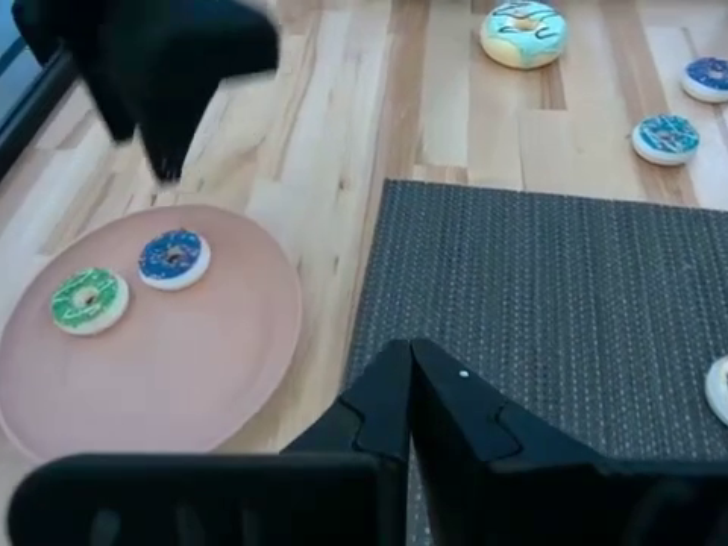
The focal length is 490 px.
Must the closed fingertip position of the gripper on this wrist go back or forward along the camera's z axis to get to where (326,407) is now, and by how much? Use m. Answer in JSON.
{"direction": "forward", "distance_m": 0.190}

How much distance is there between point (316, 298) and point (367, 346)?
0.05 meters

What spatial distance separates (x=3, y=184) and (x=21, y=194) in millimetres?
27

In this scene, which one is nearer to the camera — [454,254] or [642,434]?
[642,434]

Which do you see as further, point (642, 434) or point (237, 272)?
point (237, 272)

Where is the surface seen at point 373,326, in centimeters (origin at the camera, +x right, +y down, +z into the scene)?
(0.6, 3.6, 32.8)

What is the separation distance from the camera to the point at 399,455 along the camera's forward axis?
60mm

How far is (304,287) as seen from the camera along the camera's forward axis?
1.146 feet

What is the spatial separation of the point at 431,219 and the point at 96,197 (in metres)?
0.28

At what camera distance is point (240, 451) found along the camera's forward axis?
0.939 feet

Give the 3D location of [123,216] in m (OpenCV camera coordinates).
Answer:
(-0.176, -0.042, 0.361)

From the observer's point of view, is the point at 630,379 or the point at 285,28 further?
the point at 285,28

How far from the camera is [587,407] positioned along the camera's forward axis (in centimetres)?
29.0

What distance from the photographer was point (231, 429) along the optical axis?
27.5 centimetres

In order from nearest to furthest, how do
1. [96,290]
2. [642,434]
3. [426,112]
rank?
[642,434] < [96,290] < [426,112]

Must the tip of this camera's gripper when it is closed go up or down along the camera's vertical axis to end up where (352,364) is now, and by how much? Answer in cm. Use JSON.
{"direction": "down", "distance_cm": 3.8}

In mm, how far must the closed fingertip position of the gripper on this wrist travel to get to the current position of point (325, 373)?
210

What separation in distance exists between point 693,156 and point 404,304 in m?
0.28

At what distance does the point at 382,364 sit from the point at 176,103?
0.626ft

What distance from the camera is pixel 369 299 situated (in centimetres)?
34.1

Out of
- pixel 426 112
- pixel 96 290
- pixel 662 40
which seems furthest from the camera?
pixel 662 40

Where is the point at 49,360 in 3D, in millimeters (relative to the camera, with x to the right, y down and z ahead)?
(-203, 56, 315)

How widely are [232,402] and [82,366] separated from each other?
10.7 cm

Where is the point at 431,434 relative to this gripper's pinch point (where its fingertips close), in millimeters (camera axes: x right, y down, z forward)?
(0, 7, -28)

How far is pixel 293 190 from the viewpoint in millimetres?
402

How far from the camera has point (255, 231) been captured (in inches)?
13.78

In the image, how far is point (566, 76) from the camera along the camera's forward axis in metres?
0.47
